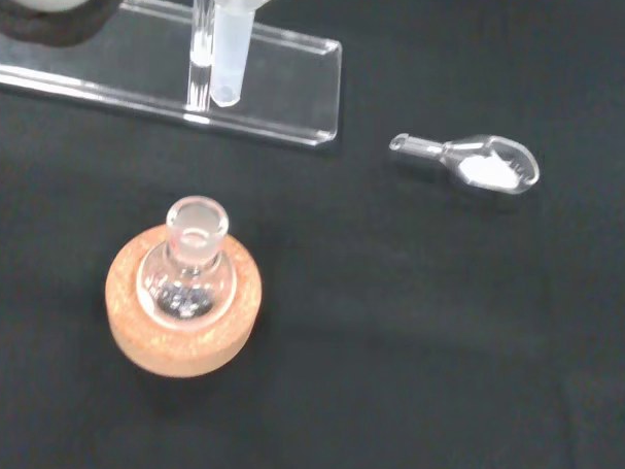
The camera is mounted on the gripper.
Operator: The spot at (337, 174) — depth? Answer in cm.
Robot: 42.4
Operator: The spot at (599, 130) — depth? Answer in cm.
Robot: 50.7
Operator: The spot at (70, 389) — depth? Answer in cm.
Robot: 31.6
